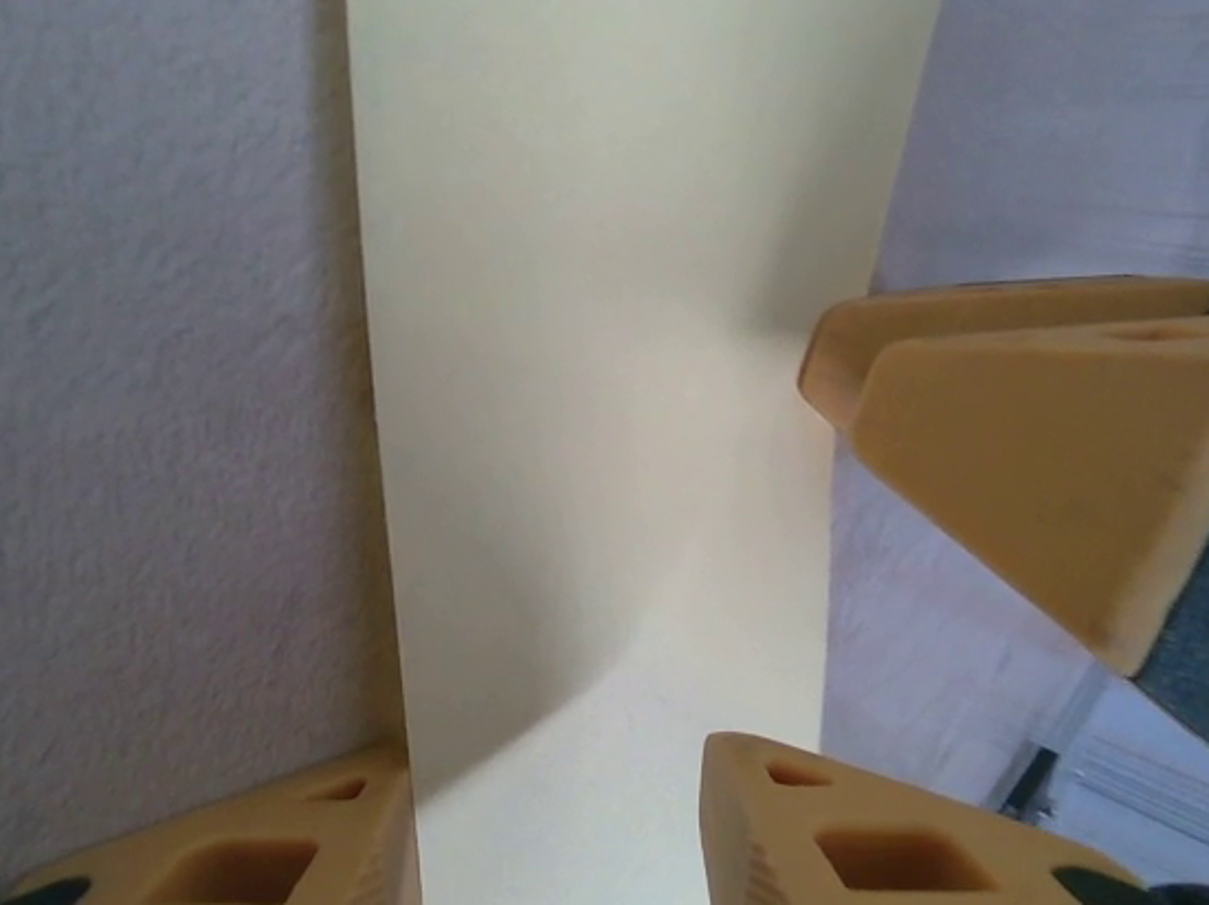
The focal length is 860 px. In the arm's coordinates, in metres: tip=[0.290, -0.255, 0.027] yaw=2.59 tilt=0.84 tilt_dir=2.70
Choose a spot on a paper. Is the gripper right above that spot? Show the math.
Paper: pixel (605, 334)
Spot straight below the gripper: (495, 732)
Gap right in the image ~ 0.017 m
Gap up in the image ~ 0.045 m
Image right, in the arm's axes = (cos(yaw), sin(yaw)) = (cos(2.59), sin(2.59)) = (-0.852, 0.524)
Image up, in the arm's axes = (-sin(yaw), cos(yaw)) = (-0.524, -0.852)
Move = gap right * image right + gap up * image up = 0.017 * (-0.852, 0.524) + 0.045 * (-0.524, -0.852) = (-0.038, -0.029) m
Target = tip + move = (0.290, -0.255) + (-0.038, -0.029) = (0.252, -0.284) m
Length of the move = sqrt((-0.038)**2 + (-0.029)**2) = 0.048 m
Lined up (within 0.02 m)? 0.048 >= 0.02, so no
